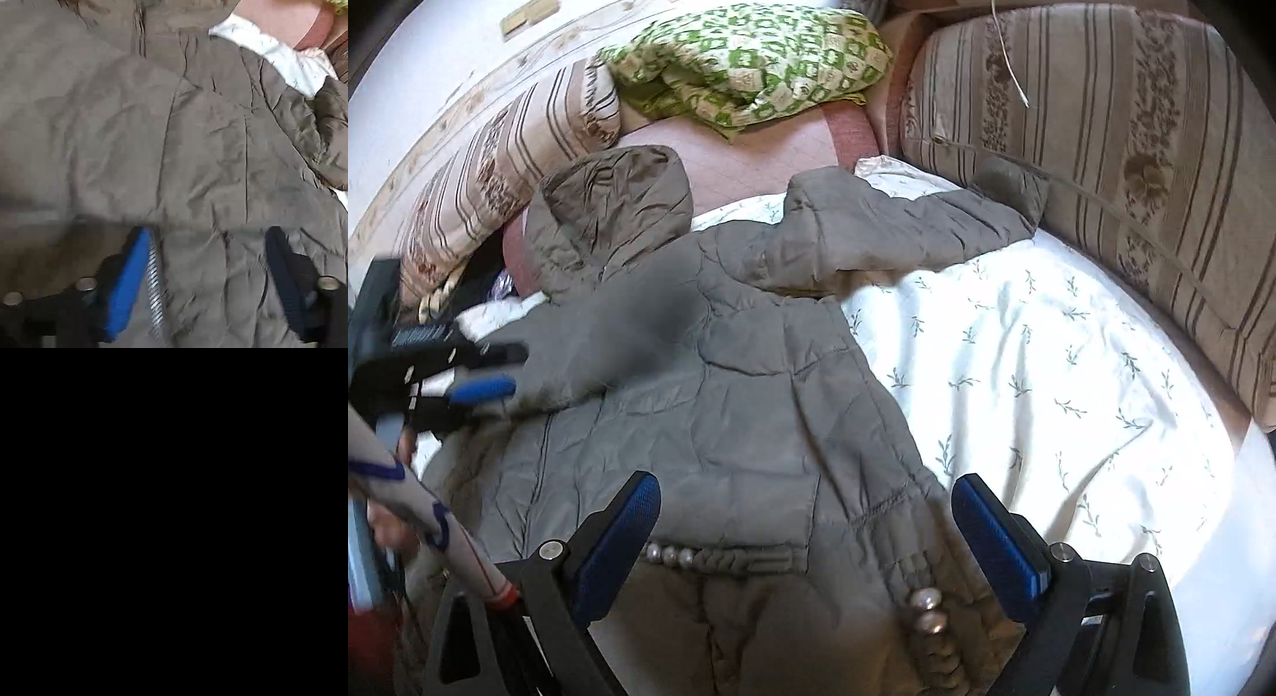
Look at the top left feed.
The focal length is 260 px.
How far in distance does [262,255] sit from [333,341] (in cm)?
17.2

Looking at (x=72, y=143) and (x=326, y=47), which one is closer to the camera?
(x=72, y=143)

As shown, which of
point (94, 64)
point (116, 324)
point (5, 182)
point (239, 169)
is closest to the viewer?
point (116, 324)

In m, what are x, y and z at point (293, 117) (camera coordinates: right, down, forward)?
(0.163, -0.078, 0.330)

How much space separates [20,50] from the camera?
0.654ft

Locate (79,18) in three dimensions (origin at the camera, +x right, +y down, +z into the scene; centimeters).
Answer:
(-11.1, -16.9, 24.3)

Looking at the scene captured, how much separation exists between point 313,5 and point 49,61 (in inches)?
23.44

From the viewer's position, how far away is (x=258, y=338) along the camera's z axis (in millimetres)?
170

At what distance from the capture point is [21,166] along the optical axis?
0.165 metres

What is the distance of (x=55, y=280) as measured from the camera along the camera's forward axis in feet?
0.462

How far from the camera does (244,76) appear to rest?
13.26 inches

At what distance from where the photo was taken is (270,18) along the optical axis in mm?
486

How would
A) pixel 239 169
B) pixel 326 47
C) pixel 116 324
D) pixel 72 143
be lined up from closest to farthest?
pixel 116 324
pixel 72 143
pixel 239 169
pixel 326 47

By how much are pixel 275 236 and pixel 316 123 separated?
0.288m

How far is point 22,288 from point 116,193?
98 mm

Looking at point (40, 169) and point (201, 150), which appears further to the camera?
point (201, 150)

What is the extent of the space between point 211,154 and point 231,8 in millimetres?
271

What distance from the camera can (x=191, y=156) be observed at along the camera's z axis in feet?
0.798

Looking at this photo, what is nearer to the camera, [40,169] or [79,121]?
[40,169]

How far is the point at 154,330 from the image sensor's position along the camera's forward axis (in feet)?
0.507

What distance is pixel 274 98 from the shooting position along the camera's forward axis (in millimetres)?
341

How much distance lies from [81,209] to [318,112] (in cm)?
33.5

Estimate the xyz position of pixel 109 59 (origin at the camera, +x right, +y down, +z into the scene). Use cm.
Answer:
(-6.8, -11.5, 24.6)
